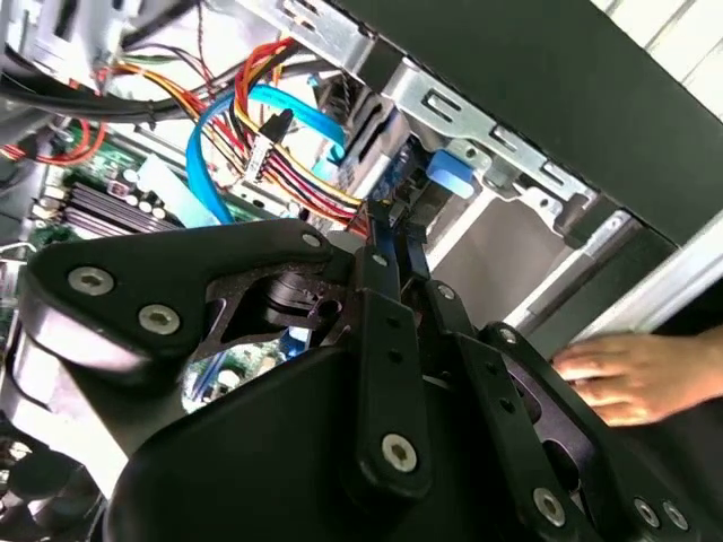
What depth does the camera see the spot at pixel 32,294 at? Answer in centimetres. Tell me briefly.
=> Close to 6 cm.
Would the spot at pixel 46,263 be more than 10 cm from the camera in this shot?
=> No.
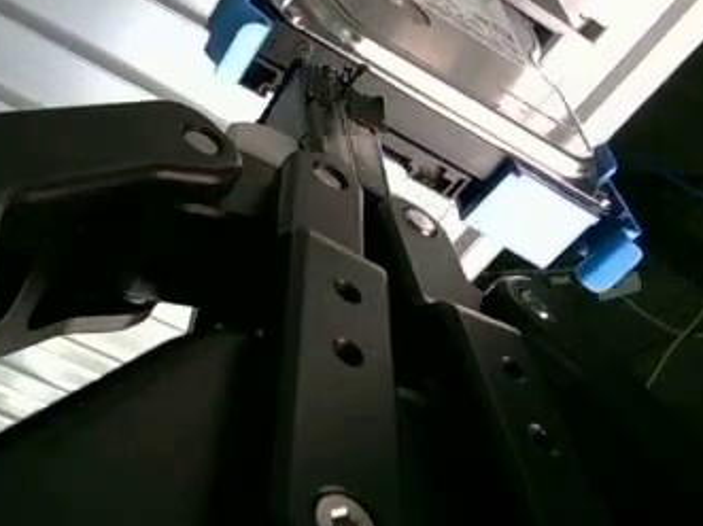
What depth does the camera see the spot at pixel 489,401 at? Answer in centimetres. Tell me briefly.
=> Close to 9 cm.
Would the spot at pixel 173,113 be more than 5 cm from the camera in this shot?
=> Yes.
